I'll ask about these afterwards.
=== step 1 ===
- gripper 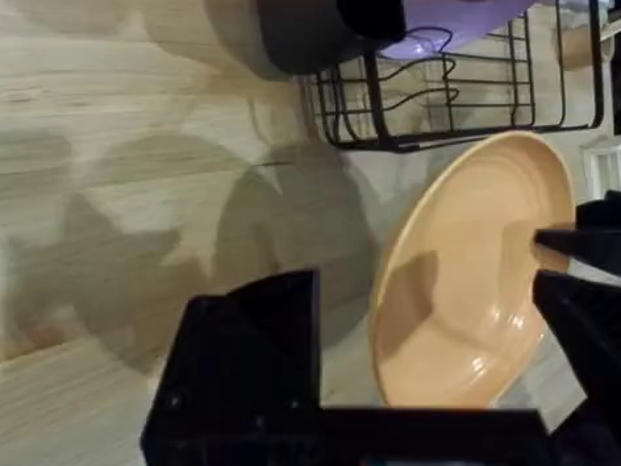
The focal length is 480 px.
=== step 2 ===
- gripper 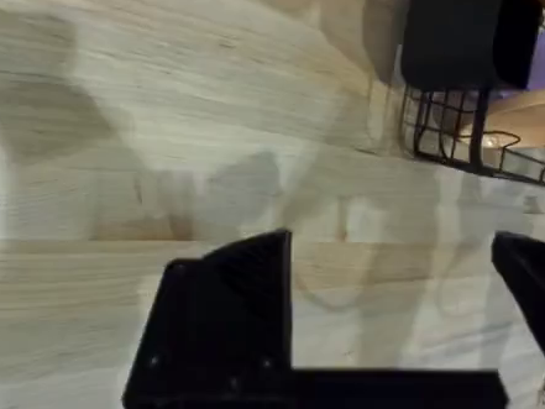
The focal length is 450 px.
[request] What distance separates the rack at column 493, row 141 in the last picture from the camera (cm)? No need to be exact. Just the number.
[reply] 54
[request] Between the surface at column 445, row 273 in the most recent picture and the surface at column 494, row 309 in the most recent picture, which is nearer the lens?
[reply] surface at column 445, row 273 in the most recent picture
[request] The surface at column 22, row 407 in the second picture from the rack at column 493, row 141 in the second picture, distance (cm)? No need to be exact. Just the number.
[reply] 54
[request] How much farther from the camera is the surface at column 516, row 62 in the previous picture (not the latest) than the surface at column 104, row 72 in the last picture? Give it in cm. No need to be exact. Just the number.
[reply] 34
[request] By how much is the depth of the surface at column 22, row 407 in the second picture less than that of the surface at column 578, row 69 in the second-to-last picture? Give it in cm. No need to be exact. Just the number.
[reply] 41
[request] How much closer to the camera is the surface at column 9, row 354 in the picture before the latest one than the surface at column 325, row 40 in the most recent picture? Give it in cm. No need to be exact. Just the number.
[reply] 11
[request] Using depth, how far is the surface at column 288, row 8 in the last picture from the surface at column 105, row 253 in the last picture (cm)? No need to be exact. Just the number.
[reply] 24
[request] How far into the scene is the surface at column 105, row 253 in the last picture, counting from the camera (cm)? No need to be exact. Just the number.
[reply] 31
